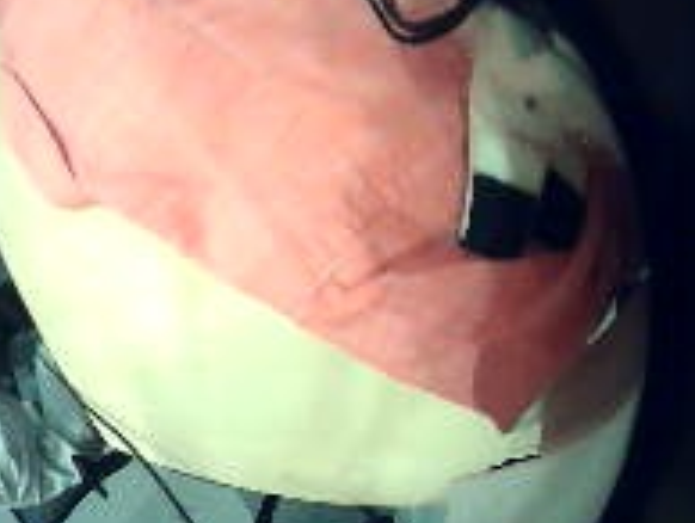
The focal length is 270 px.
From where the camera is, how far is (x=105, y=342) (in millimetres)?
150

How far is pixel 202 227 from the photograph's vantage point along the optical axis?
0.109 meters

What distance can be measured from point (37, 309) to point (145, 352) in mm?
181

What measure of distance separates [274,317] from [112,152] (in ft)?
0.401

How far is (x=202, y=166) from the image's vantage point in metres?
0.106

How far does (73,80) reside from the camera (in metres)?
0.087

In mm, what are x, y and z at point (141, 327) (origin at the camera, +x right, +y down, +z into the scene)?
(-134, 45, 142)

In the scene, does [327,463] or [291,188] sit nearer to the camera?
[291,188]

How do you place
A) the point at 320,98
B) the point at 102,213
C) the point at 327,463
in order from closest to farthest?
the point at 320,98
the point at 102,213
the point at 327,463

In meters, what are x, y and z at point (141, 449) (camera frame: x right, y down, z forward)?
(-0.202, 0.221, 0.196)

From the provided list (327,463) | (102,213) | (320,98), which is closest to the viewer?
(320,98)

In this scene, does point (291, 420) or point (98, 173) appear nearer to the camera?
point (98, 173)

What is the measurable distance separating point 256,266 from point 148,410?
18.9cm

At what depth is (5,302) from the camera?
67.1cm

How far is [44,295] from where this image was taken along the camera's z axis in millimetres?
141

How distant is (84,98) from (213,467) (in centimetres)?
31.0

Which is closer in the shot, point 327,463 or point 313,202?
point 313,202

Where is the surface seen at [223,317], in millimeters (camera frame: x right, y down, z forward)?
(-64, 30, 135)

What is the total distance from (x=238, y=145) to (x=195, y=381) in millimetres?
151

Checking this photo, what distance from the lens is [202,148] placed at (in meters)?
0.104

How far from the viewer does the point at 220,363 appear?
0.475 feet

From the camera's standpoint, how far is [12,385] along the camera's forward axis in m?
0.409

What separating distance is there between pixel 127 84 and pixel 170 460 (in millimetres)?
332
